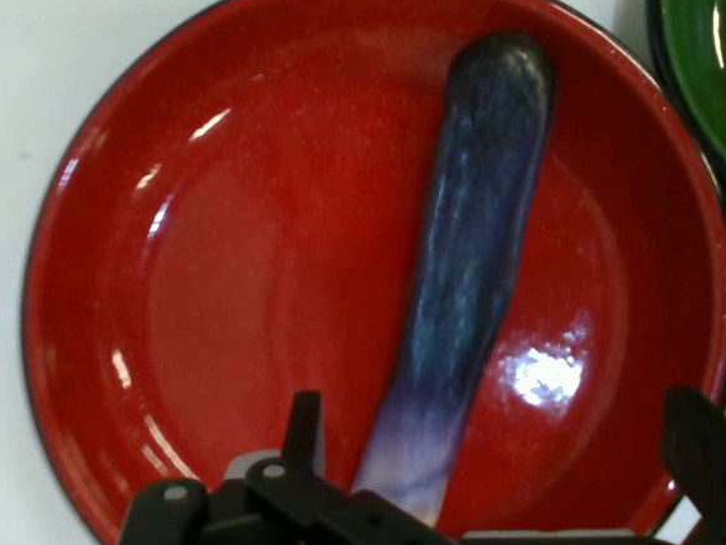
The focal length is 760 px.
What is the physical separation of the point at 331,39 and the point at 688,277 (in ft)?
0.516

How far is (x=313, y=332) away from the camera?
0.942ft

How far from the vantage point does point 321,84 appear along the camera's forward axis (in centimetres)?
30.4

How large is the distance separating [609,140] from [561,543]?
195 mm

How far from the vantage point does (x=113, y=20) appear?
0.332m

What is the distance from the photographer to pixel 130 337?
29.1cm

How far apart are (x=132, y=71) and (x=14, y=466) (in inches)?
6.18

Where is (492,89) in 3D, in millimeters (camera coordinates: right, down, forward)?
(44, -62, 262)

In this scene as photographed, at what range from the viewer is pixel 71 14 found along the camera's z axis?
33.6cm

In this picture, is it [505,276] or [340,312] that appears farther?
[340,312]

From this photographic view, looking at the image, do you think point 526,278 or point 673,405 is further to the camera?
point 526,278

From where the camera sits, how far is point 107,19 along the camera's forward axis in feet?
1.092

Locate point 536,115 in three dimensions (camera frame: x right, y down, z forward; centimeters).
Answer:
(5.9, -5.3, 25.9)

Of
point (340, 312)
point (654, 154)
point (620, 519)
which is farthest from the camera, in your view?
point (340, 312)

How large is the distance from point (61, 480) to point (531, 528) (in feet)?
0.514

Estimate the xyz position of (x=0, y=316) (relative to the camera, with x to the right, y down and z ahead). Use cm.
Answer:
(-14.6, 1.8, 30.8)

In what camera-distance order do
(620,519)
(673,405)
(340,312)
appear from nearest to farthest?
(673,405) → (620,519) → (340,312)

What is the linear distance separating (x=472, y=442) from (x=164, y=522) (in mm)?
174

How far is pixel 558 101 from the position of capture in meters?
0.280

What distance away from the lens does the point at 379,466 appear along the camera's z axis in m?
0.249

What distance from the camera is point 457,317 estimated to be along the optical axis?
0.253 meters

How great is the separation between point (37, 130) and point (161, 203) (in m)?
0.072
